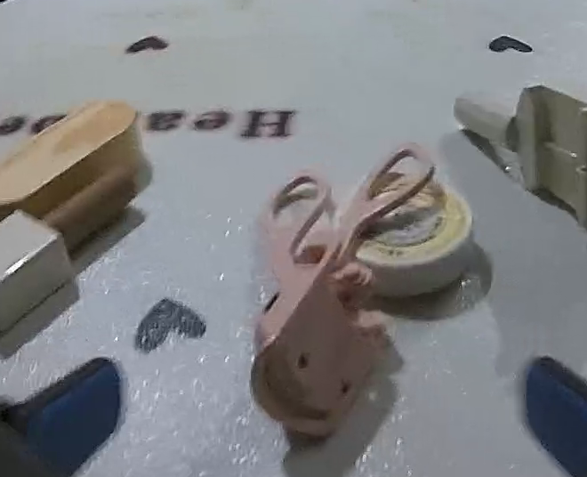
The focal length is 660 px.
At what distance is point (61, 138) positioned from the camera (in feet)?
0.94

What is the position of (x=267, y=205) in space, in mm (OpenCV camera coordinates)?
(-11, -14, 274)

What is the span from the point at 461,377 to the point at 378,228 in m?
0.06

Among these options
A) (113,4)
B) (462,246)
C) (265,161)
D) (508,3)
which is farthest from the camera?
(113,4)

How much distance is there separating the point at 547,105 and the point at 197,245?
0.15 m

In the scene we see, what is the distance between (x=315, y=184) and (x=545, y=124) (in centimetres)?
10.0

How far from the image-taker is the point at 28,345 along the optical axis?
0.733 ft

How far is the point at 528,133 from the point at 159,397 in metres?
0.18

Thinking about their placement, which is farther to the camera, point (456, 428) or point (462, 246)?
point (462, 246)

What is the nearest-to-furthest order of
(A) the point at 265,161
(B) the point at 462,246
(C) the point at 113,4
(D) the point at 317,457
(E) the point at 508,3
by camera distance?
(D) the point at 317,457 → (B) the point at 462,246 → (A) the point at 265,161 → (E) the point at 508,3 → (C) the point at 113,4

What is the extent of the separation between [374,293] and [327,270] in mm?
41

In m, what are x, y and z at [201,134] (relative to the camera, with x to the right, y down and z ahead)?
(-0.046, -0.051, 0.323)

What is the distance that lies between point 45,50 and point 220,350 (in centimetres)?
30.9

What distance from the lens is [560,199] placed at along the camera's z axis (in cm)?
25.5

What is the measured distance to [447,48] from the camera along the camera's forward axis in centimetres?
38.2

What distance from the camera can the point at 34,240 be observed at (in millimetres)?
235

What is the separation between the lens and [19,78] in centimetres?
39.9

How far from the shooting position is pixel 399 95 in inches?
13.38

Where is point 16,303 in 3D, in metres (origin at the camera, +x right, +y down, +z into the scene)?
(-0.102, 0.025, 0.229)

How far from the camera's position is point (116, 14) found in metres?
0.47

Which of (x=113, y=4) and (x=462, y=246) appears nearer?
(x=462, y=246)

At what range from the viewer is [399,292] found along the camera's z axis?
22.5 centimetres

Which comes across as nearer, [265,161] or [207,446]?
[207,446]
